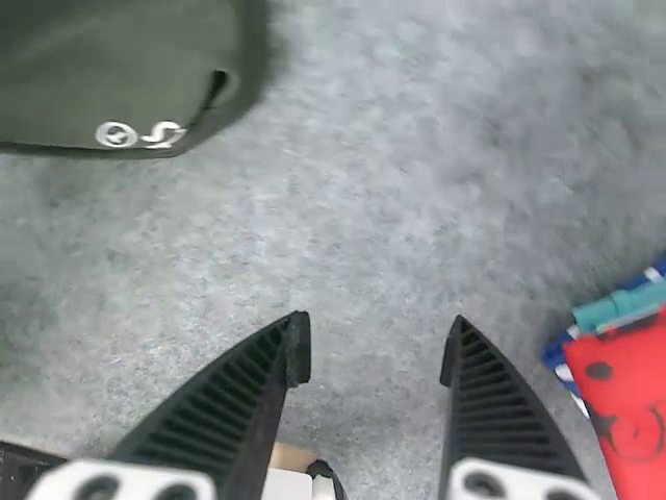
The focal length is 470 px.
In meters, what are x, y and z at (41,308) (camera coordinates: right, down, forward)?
(-0.153, 0.033, 0.253)

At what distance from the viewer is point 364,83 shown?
0.219m

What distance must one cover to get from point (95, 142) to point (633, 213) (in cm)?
26.1

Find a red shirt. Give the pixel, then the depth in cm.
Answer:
(624, 385), 20.0 cm

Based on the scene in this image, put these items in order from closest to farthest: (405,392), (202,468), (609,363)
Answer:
1. (202,468)
2. (609,363)
3. (405,392)

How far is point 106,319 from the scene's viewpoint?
10.02 inches

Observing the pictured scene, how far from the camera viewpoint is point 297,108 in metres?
0.223

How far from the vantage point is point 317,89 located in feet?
0.723

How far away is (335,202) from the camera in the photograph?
235 mm

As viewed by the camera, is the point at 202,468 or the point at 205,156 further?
the point at 205,156

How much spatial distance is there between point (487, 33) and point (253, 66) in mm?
107

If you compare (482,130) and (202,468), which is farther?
(482,130)

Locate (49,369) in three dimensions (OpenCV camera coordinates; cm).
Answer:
(-15.5, 6.8, 26.4)

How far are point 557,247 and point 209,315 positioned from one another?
184mm

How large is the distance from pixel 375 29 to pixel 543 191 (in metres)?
0.112

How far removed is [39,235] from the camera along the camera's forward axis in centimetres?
24.1

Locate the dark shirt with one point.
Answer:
(116, 61)

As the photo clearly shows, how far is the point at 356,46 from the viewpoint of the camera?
21.5cm

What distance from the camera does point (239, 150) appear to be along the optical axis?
0.750 feet
